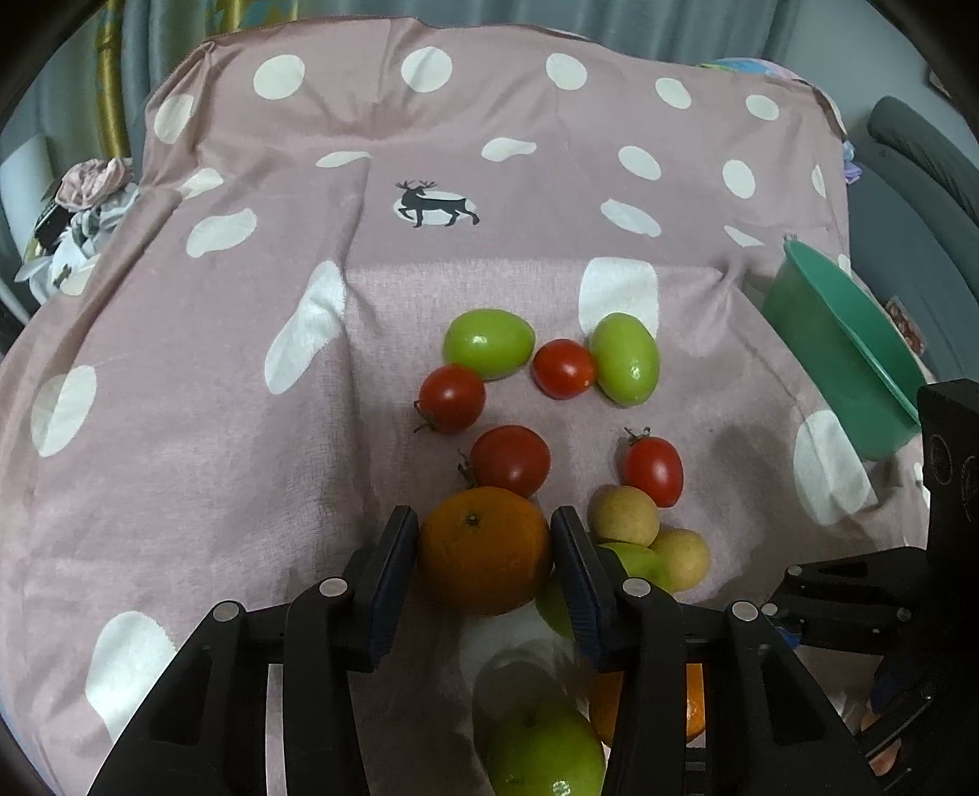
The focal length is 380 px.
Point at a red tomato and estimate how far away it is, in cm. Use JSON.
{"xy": [562, 363], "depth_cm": 17.0}
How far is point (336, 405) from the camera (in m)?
0.131
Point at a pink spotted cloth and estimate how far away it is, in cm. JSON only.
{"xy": [208, 418], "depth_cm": 14.7}
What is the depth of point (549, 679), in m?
0.110
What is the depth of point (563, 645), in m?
0.118
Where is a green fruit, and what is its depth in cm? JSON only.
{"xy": [487, 341], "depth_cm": 16.4}
